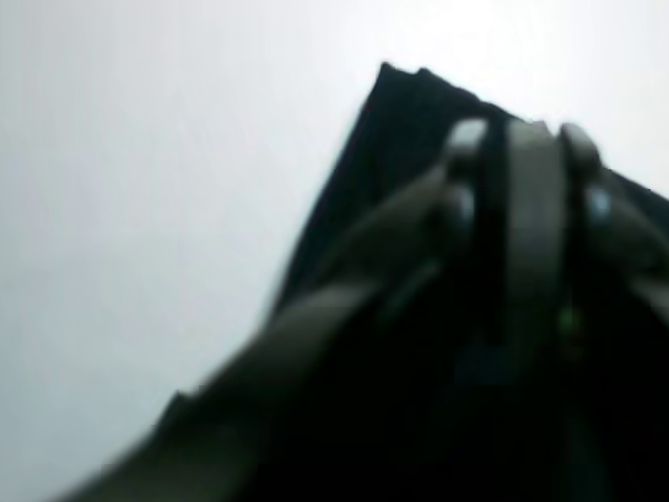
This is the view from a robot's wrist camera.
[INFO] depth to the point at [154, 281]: 17.7 cm
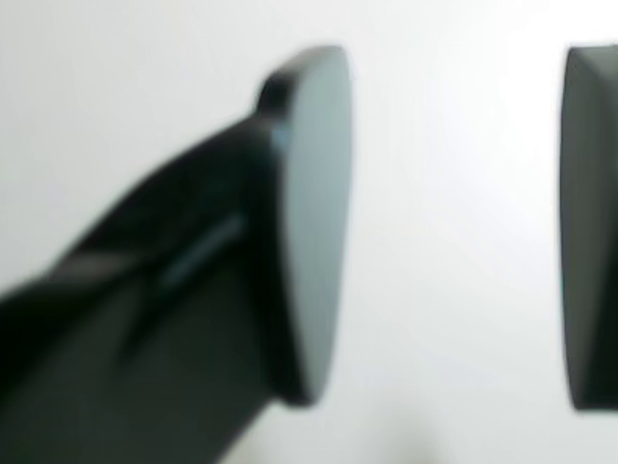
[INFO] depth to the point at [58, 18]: 26.0 cm
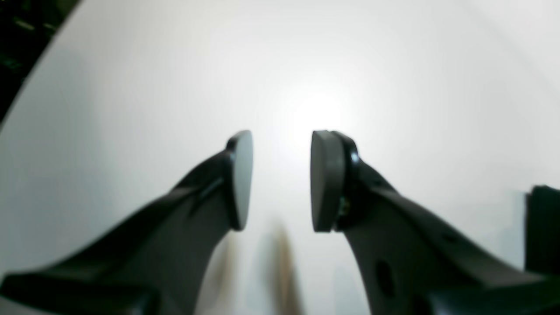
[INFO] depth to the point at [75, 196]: 20.3 cm
